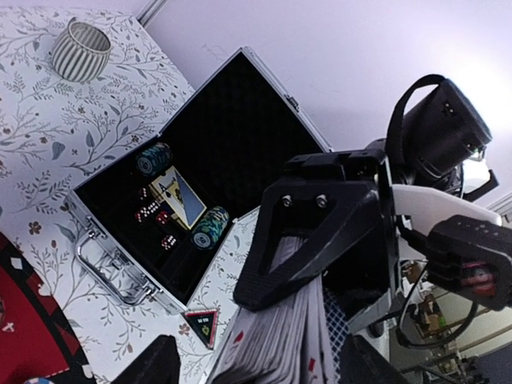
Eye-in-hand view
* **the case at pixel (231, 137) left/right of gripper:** left
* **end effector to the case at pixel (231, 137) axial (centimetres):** 37.0
